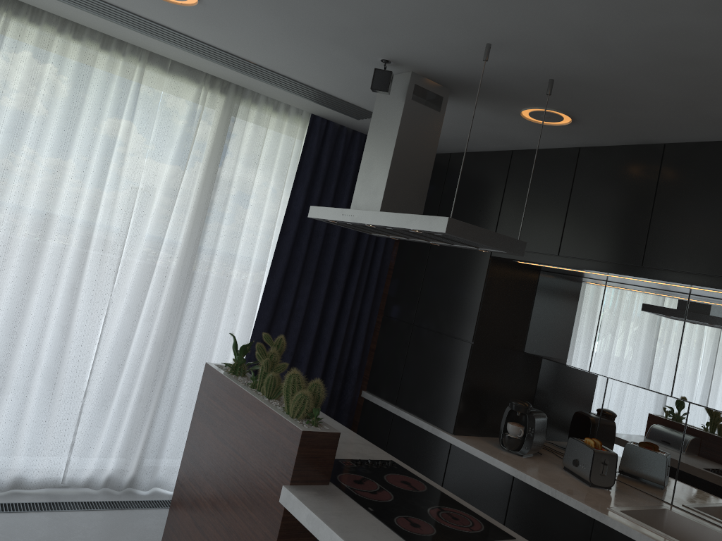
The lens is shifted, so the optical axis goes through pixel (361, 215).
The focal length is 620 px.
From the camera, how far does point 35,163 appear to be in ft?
11.0

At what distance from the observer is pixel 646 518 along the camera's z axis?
121 inches

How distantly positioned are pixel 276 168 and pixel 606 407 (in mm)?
2549

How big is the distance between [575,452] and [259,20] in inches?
110

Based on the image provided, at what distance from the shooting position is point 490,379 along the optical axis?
3.90 metres

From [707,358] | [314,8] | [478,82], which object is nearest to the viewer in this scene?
[314,8]

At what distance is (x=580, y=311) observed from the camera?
3794 mm

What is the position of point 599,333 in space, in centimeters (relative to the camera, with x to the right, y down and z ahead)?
(140, 70, 366)

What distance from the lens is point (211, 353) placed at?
3931 millimetres

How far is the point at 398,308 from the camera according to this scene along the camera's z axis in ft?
14.6

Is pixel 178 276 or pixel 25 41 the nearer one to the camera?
pixel 25 41

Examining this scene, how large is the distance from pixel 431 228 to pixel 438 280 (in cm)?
187

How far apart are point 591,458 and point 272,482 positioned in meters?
1.82

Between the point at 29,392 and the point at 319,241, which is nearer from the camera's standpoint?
the point at 29,392

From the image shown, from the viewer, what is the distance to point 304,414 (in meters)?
2.48

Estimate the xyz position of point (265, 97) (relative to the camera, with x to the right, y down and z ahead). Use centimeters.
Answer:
(-62, -77, 406)

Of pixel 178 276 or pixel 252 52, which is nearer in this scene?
pixel 252 52

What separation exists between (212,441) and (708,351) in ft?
8.17

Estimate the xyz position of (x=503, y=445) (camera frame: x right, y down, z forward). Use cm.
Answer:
(85, 137, 370)

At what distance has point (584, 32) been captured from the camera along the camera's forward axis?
2.12 metres

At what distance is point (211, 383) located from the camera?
3071 mm

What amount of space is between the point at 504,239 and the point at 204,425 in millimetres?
1716

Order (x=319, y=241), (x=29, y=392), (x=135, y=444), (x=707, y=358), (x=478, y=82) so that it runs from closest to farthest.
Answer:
(x=478, y=82)
(x=707, y=358)
(x=29, y=392)
(x=135, y=444)
(x=319, y=241)
